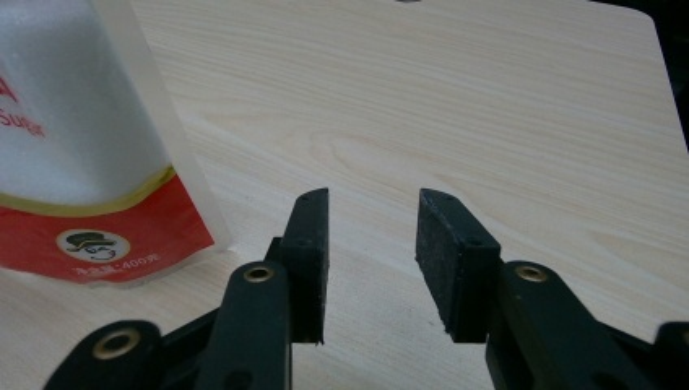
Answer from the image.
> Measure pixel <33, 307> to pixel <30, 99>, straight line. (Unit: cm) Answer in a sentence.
From pixel <33, 307> to pixel <30, 99> it is 11.4 cm.
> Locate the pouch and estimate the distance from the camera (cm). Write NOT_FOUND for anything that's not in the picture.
<82, 138>, 9.7 cm
